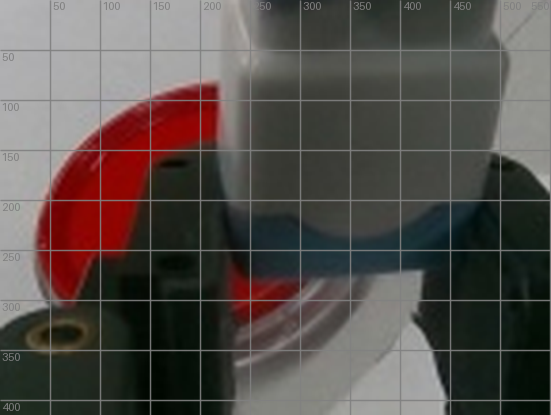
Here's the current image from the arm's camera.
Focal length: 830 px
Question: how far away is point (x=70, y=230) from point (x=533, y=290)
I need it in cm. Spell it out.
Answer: Thirteen centimetres.

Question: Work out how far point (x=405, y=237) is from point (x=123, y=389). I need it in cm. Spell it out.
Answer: Four centimetres.

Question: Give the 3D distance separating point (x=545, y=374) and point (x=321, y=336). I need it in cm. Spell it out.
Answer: Nine centimetres.

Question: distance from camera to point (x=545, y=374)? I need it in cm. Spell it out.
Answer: Nine centimetres.

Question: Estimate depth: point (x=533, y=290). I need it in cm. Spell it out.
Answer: Eight centimetres.

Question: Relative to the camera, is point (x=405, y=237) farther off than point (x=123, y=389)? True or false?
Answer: True.

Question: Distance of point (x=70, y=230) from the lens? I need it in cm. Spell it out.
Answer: Nineteen centimetres.

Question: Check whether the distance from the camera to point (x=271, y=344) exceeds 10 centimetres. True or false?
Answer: True.

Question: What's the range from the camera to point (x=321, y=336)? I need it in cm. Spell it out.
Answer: Eighteen centimetres.

